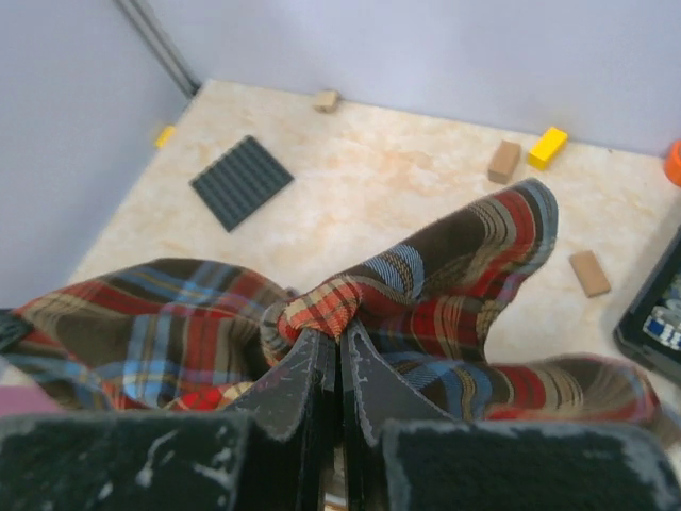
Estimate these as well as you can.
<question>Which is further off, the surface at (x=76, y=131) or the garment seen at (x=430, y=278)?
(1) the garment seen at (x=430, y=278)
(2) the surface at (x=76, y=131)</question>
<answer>2</answer>
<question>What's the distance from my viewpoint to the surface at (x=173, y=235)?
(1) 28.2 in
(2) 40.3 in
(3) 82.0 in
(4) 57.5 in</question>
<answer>1</answer>
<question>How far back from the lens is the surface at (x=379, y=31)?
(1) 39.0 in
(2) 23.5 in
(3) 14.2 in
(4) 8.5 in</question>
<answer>2</answer>
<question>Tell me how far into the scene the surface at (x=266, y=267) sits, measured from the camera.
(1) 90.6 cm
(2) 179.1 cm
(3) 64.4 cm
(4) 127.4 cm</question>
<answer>3</answer>
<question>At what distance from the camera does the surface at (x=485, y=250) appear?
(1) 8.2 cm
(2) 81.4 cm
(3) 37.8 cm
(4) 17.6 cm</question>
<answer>4</answer>
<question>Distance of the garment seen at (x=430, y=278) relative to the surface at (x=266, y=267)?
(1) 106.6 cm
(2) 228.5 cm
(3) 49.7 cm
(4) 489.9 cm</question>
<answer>3</answer>
